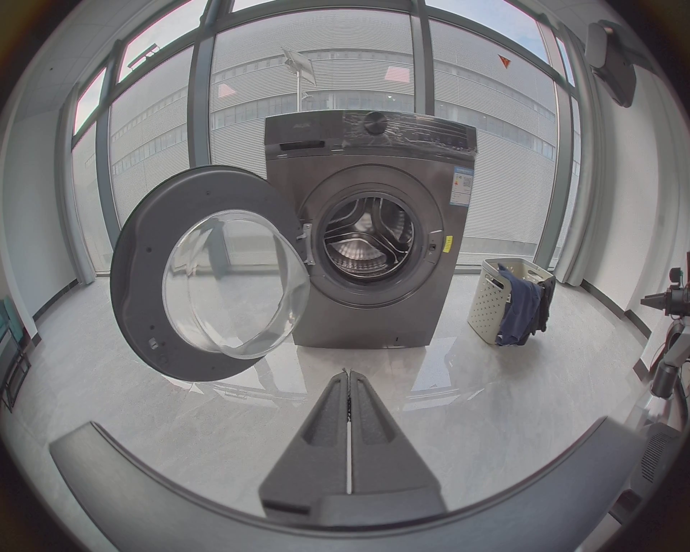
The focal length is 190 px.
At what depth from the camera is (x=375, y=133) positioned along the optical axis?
387mm

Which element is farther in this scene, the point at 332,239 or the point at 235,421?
the point at 332,239

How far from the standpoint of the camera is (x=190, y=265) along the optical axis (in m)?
0.250

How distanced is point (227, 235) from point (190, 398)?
27.18 inches

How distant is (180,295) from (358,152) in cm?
49.1

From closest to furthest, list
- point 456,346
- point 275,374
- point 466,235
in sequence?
1. point 275,374
2. point 456,346
3. point 466,235

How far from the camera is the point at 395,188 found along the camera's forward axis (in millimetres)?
469

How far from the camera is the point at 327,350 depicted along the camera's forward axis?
0.767 meters

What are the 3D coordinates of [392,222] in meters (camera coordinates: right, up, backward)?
(0.206, 0.230, -0.783)

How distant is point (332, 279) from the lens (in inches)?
23.92

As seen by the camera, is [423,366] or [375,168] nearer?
[375,168]

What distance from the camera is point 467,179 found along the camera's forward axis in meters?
0.435

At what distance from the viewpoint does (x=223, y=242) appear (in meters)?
0.295

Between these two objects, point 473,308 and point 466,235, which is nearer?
point 473,308

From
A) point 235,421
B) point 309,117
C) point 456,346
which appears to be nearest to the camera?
point 309,117

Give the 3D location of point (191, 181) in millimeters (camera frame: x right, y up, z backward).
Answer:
(-238, 147, -220)

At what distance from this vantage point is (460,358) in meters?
0.688

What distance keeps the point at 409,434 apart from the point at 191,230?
748mm

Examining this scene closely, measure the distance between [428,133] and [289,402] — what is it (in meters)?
0.915

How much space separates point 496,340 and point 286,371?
90.0 centimetres

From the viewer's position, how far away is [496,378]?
57.3 centimetres

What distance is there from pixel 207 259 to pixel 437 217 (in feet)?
1.874

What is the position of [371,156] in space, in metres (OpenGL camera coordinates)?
(0.068, 0.305, -0.423)
